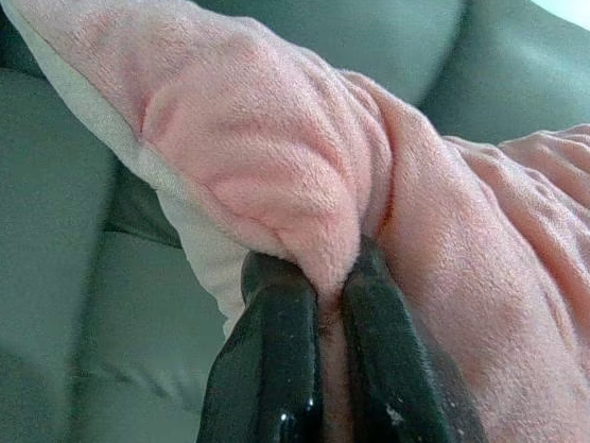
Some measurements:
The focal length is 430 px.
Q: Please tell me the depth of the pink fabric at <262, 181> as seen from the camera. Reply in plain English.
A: The camera is 8.4cm from the pink fabric at <262, 181>.
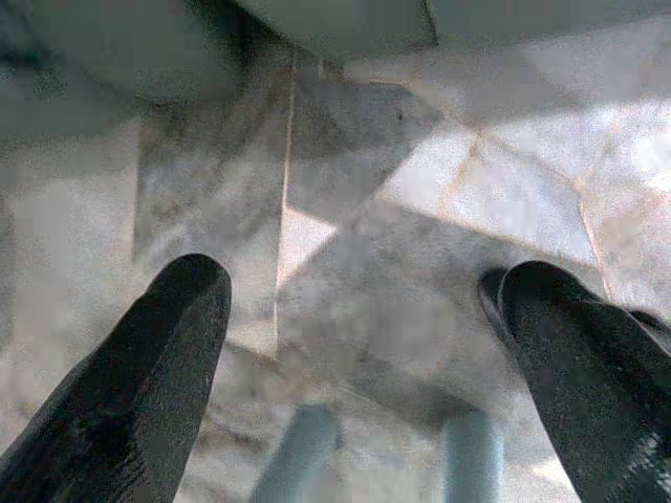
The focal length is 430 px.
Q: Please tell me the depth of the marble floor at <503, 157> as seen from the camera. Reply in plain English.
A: The camera is 60.9cm from the marble floor at <503, 157>.
